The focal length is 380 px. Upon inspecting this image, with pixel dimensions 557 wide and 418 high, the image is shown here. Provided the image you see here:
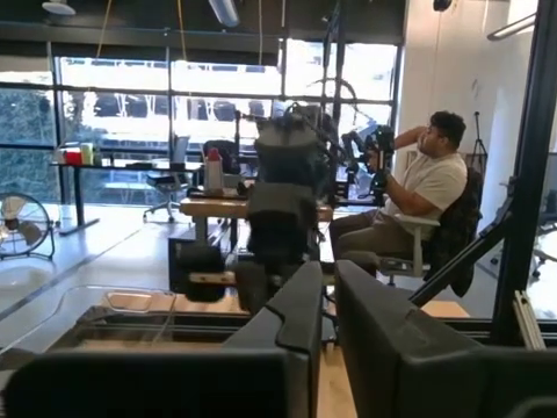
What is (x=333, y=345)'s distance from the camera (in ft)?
2.070

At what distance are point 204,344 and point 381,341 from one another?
0.616m

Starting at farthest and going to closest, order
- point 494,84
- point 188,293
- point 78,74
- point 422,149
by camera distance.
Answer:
point 78,74
point 494,84
point 422,149
point 188,293

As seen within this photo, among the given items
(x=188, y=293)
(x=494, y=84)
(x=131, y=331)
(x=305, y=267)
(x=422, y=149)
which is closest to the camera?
(x=305, y=267)

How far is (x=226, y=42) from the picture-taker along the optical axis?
13.760 feet

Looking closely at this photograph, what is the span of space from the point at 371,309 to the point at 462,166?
7.323 feet

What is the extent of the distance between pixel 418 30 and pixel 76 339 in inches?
178.09

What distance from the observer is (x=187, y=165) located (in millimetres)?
4268

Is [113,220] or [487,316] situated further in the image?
[113,220]

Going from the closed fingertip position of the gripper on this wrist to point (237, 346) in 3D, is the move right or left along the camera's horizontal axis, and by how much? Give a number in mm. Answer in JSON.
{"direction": "left", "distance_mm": 21}

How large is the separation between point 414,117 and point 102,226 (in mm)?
3780

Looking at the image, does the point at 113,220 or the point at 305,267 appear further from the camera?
the point at 113,220

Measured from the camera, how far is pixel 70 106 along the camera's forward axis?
4.348 metres

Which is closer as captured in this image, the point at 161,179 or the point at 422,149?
the point at 422,149

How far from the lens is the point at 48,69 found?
14.089 feet

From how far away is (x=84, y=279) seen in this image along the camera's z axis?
3008 millimetres

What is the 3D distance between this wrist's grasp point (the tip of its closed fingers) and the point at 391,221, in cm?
220.0

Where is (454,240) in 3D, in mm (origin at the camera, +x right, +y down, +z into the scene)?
(1015, 184, 2117)

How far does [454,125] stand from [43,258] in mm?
3490

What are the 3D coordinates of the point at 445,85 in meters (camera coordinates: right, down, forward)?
(1.839, -1.362, 4.061)

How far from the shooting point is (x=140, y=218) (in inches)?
175.48

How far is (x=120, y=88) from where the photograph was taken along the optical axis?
430.1cm

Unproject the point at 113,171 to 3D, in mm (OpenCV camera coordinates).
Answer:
(-1873, -427, 4349)

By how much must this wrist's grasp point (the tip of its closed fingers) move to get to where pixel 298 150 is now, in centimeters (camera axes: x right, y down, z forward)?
(0.5, -7.6, 25.1)

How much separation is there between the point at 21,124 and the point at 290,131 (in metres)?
5.043

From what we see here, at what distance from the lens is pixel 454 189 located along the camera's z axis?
6.699ft

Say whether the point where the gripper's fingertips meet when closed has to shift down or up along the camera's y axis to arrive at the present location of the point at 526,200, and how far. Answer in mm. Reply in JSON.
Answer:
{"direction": "up", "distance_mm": 34}
